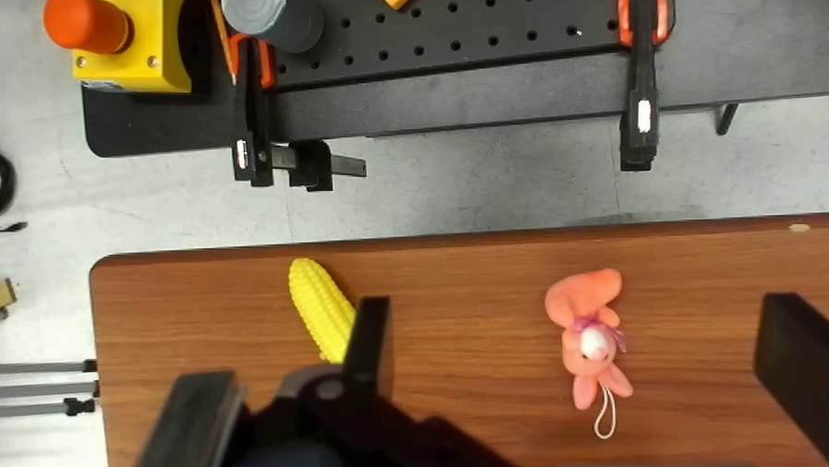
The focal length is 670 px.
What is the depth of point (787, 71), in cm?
41.7
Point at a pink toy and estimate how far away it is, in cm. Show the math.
Pixel: (581, 294)
Edges: (562, 353), (624, 346)
Apparent size = sqrt((624 - 562)**2 + (353 - 346)**2) = 62 px
Real size ~ 4.1 cm
Distance from the camera = focal length * real size / apparent size = 670 * 4.1 / 62 = 44.3 cm
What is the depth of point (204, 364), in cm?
51.0
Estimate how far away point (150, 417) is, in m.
0.525
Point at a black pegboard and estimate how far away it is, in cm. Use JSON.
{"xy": [512, 4], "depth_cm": 44.0}
